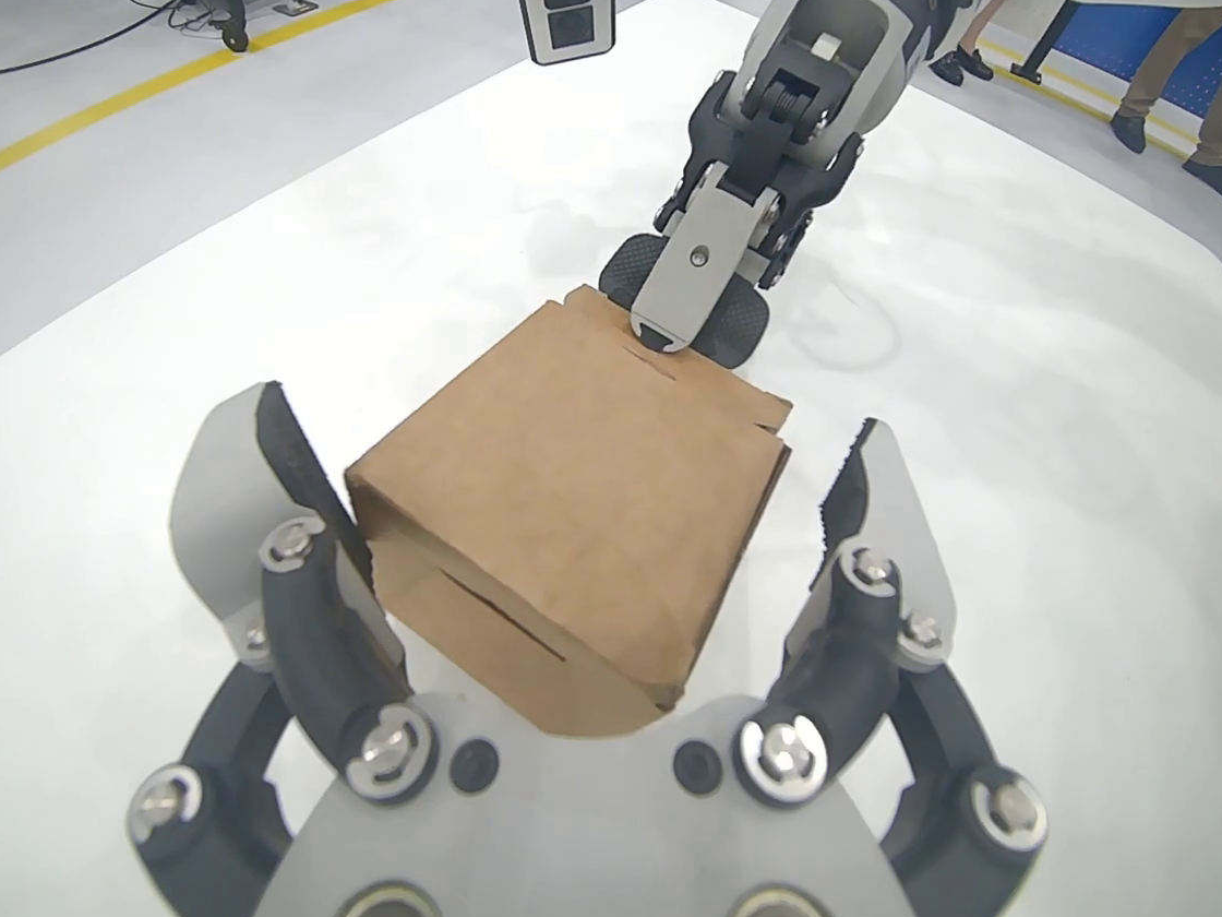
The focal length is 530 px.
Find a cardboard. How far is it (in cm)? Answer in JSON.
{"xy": [559, 520], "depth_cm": 11.3}
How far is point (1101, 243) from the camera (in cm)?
39.3
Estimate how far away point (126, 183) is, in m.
1.179
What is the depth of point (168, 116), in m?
1.346
